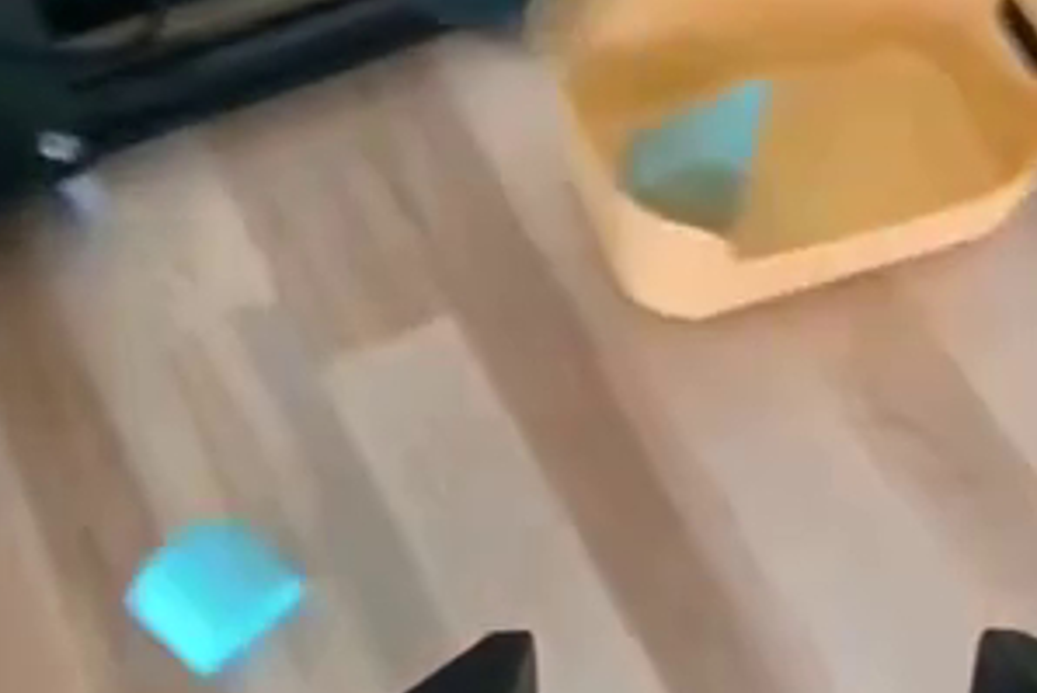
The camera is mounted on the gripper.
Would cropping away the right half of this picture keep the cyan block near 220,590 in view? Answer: yes
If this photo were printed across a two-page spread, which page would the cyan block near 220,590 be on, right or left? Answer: left
